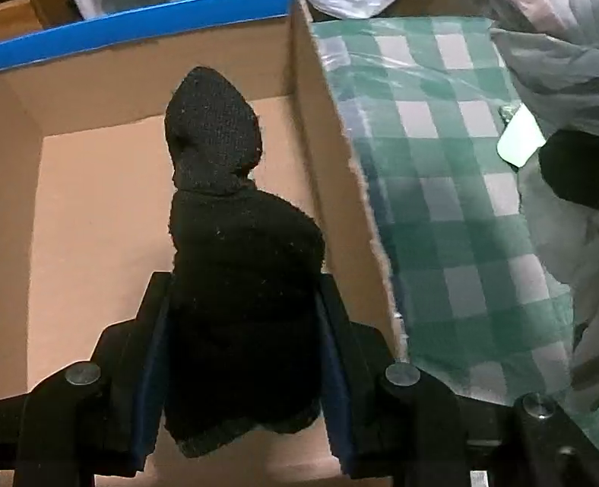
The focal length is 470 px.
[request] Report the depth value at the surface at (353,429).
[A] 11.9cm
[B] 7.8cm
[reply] [B] 7.8cm
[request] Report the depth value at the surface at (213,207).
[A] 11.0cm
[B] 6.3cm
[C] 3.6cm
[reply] [A] 11.0cm
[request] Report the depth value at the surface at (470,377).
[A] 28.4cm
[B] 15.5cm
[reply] [A] 28.4cm
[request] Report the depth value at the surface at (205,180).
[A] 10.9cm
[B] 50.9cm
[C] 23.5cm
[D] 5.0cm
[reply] [A] 10.9cm
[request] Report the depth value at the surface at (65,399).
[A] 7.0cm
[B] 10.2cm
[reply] [A] 7.0cm
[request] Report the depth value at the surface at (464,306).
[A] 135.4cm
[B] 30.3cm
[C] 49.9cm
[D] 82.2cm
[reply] [B] 30.3cm
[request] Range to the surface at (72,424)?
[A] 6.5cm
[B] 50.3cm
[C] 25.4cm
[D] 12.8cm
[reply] [A] 6.5cm
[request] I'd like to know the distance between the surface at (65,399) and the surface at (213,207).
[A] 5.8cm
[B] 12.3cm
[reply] [A] 5.8cm
